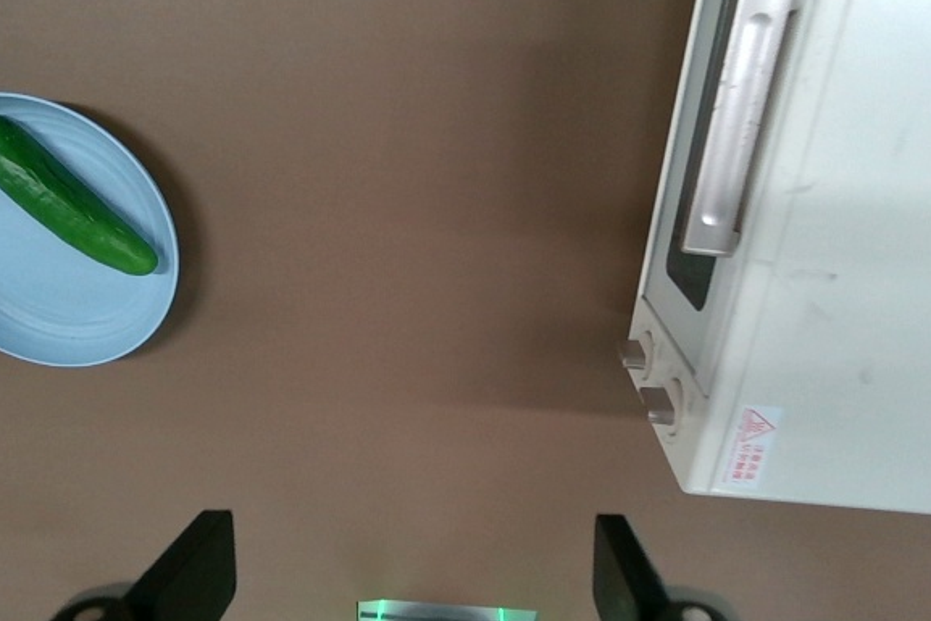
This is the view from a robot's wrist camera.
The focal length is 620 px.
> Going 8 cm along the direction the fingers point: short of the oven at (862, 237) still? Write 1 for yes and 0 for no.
1
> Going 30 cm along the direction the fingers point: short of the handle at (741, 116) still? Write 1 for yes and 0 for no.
0
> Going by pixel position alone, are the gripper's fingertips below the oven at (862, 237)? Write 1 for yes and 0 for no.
1
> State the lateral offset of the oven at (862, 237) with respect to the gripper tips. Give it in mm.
202 mm right
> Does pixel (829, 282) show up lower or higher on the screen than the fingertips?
higher
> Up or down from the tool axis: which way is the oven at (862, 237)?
up
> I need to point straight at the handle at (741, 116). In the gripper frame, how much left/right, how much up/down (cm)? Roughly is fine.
14 cm right; 12 cm up
